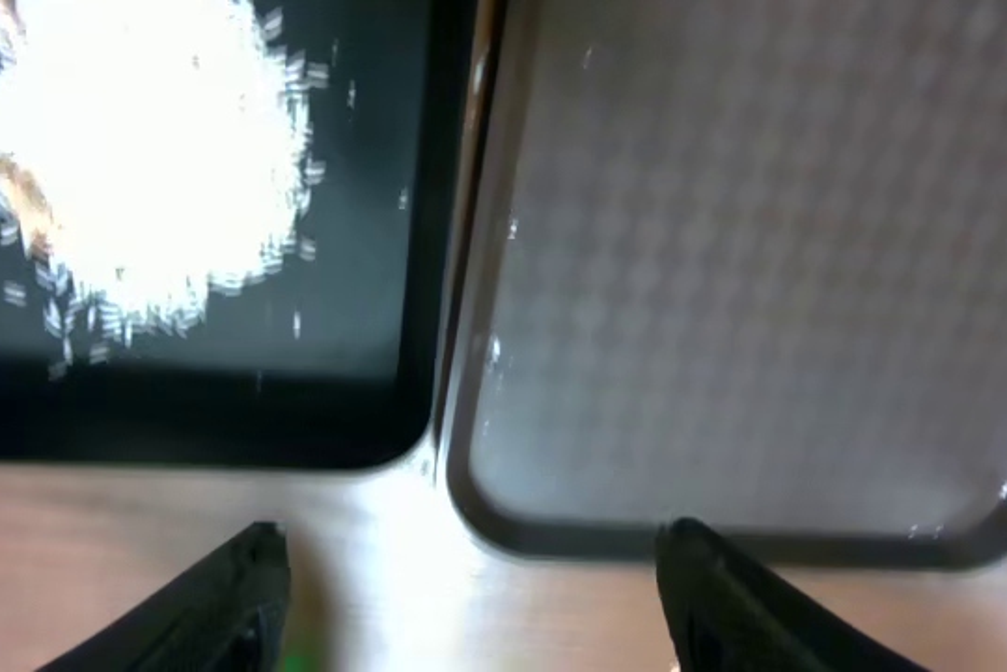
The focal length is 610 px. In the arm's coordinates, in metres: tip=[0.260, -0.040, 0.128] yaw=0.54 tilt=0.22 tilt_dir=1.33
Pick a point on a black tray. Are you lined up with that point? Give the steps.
Black tray: pixel (247, 394)
Spot straight below the gripper: (410, 327)
Error right in the image ~ -0.060 m
Error up in the image ~ -0.026 m
Image right, in the arm's axes = (cos(yaw), sin(yaw)) = (cos(0.54), sin(0.54)) = (0.858, 0.514)
Image up, in the arm's axes = (-sin(yaw), cos(yaw)) = (-0.514, 0.858)
Move = error right * image right + error up * image up = -0.060 * (0.858, 0.514) + (-0.026) * (-0.514, 0.858) = (-0.038, -0.053) m
New position = tip + move = (0.260, -0.040) + (-0.038, -0.053) = (0.222, -0.093) m
Length of the move = sqrt((-0.038)**2 + (-0.053)**2) = 0.065 m
Lined up (within 0.02 m)? 0.065 >= 0.02, so no
